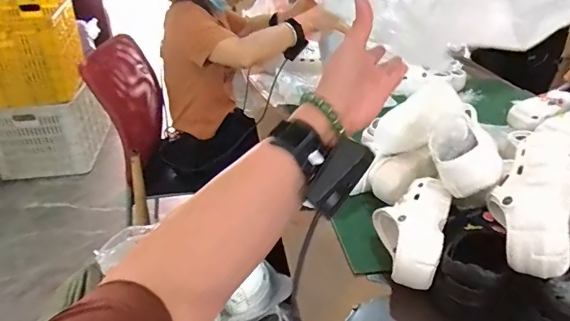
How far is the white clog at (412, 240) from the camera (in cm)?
75.2
